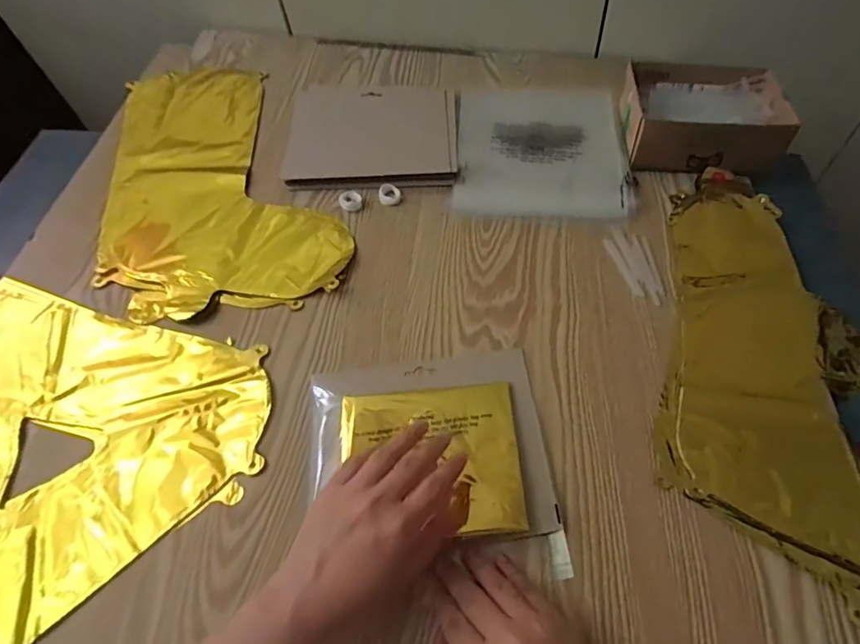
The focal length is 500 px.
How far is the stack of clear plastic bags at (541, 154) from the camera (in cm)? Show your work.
Endpoints: (458, 154), (625, 154)
Physical size ~ 20.9 cm
Size in the image = 625 - 458 = 167 px
Depth = focal length * physical size / size in the image = 500 * 20.9 / 167 = 62.6 cm
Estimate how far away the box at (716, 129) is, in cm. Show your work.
Endpoints: (619, 114), (799, 125)
Physical size ~ 22.6 cm
Size in the image = sqrt((799 - 619)**2 + (125 - 114)**2) = 180 px
Depth = focal length * physical size / size in the image = 500 * 22.6 / 180 = 62.8 cm
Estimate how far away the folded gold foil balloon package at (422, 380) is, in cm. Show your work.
Endpoints: (308, 464), (550, 464)
Physical size ~ 19.6 cm
Size in the image = 550 - 308 = 242 px
Depth = focal length * physical size / size in the image = 500 * 19.6 / 242 = 40.5 cm
